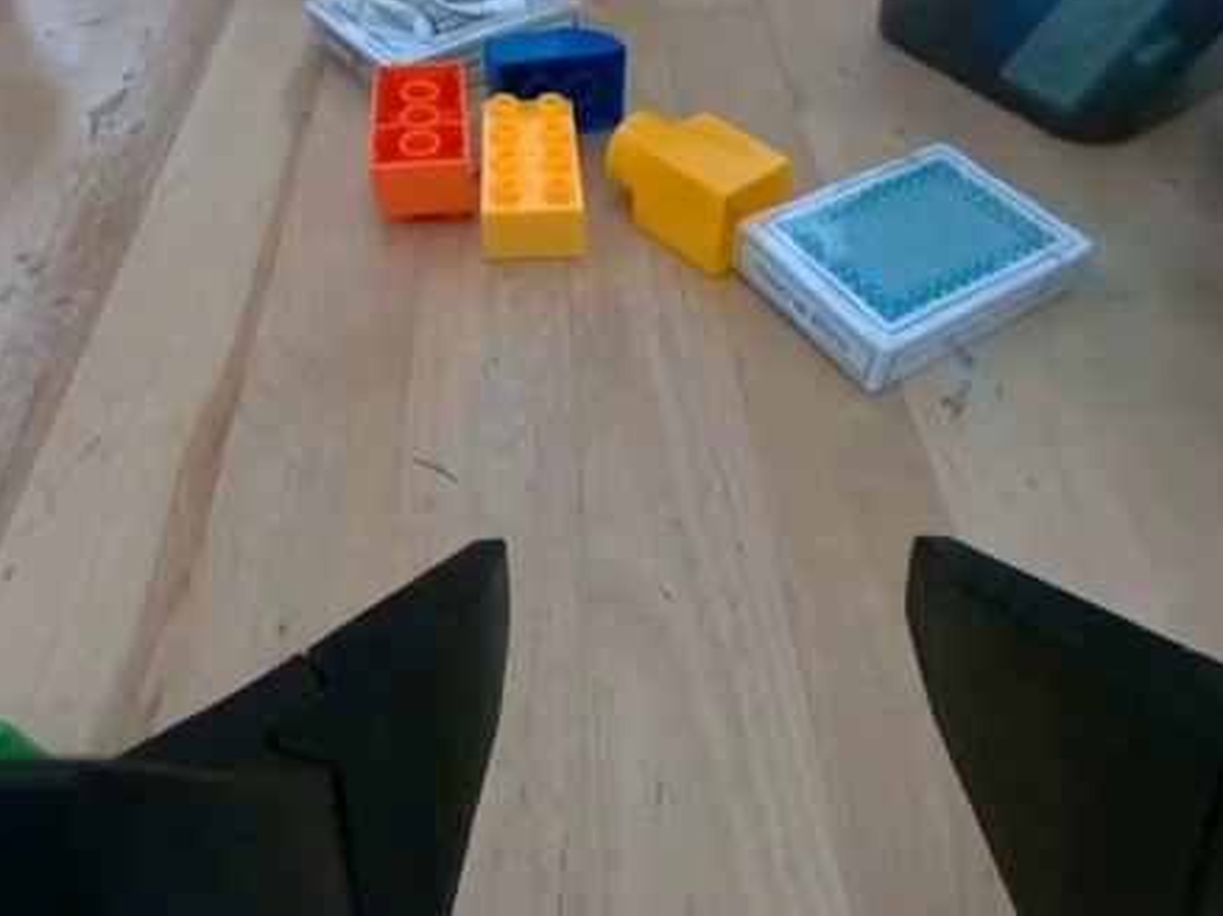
**Should I advise someone starting from the small blue brick @ (568, 62) to search to the left in the image for the blue-backed card deck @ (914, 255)?
(A) yes
(B) no**
B

**From the camera's view, which of left or right makes the statement 'the blue-backed card deck lies to the ___ of the yellow brick @ (531, 213)' true?
(A) right
(B) left**
A

